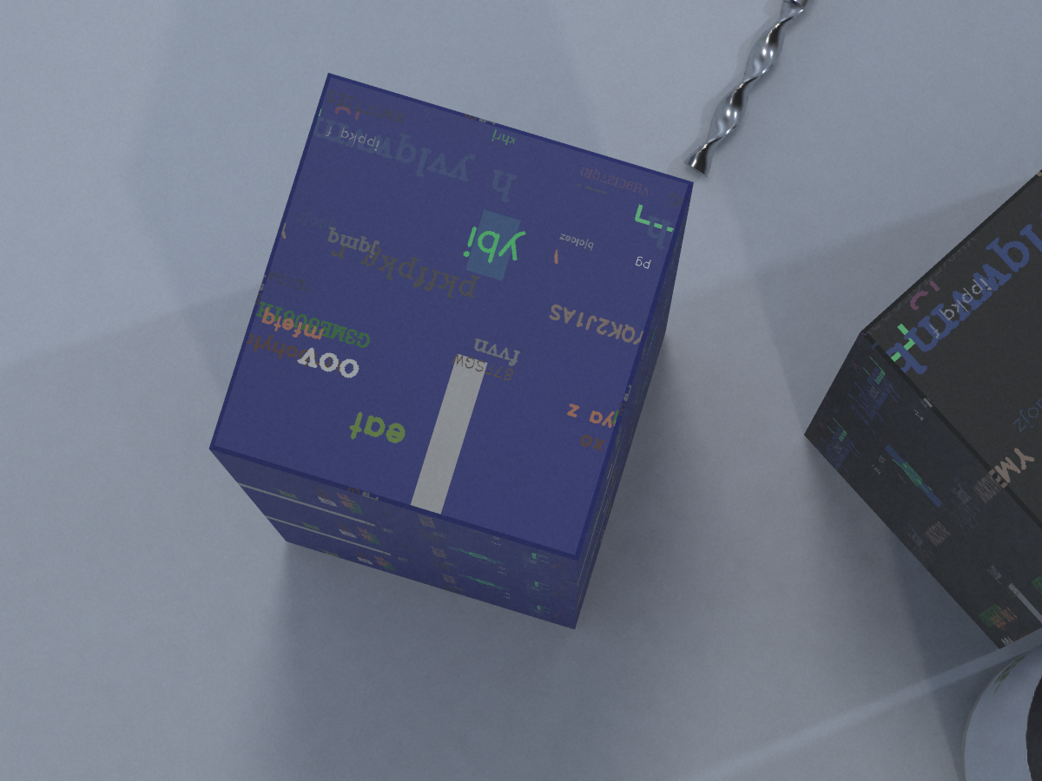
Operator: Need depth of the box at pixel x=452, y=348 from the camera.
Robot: Around 69.6 cm
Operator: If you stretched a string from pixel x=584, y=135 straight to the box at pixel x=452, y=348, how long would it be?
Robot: Around 21.2 cm
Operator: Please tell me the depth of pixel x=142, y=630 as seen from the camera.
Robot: Around 88.8 cm
